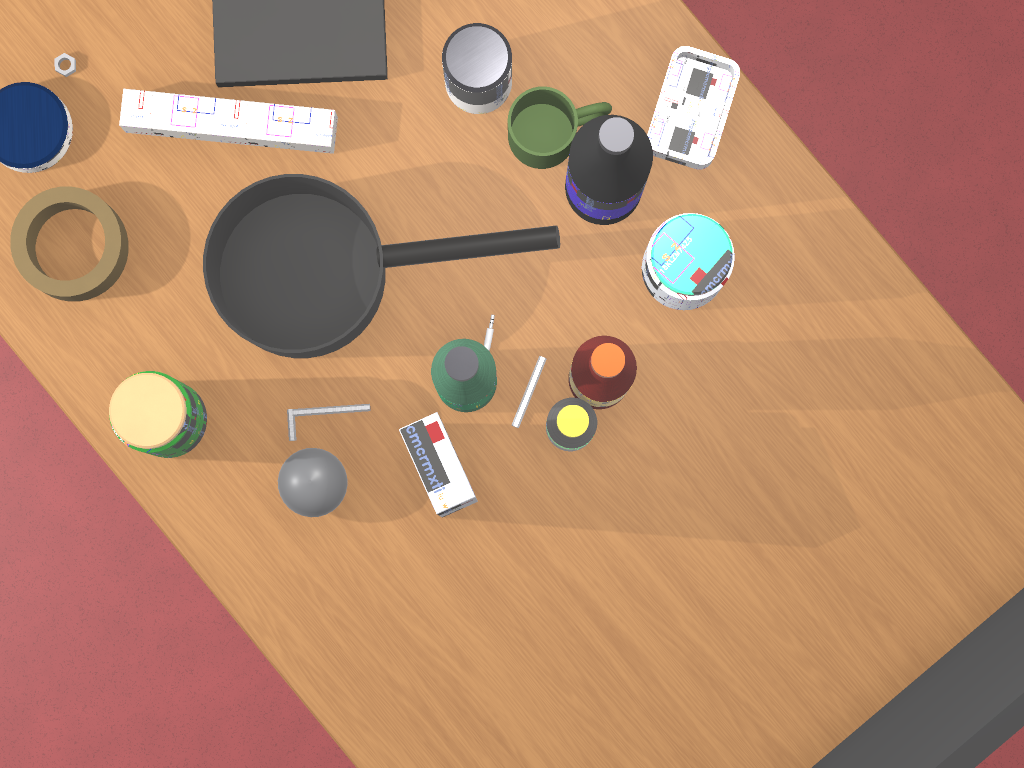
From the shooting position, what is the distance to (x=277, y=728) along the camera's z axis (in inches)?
125.87

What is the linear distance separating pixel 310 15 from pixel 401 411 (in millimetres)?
397

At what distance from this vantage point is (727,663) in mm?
2411

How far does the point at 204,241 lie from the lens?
8.006 ft

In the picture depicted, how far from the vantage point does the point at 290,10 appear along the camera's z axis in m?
2.43

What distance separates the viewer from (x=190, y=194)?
96.19 inches

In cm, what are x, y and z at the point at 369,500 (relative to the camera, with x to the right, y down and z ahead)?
(-13.9, 11.3, 242.2)

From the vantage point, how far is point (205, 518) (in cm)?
242.1

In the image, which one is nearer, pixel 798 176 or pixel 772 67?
pixel 798 176

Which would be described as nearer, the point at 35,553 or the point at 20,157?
the point at 20,157

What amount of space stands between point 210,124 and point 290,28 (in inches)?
4.91

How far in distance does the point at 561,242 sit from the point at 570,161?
0.19 metres

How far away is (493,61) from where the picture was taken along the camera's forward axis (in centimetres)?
232.9

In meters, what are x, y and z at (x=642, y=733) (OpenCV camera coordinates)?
(0.126, 0.338, 2.407)

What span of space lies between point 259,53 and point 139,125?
13.7 cm

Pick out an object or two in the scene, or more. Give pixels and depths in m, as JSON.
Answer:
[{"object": "bottle", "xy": [602, 371], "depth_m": 2.199}, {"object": "box", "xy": [228, 121], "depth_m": 2.405}]

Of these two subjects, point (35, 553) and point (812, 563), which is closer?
point (812, 563)

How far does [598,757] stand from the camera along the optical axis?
7.890ft
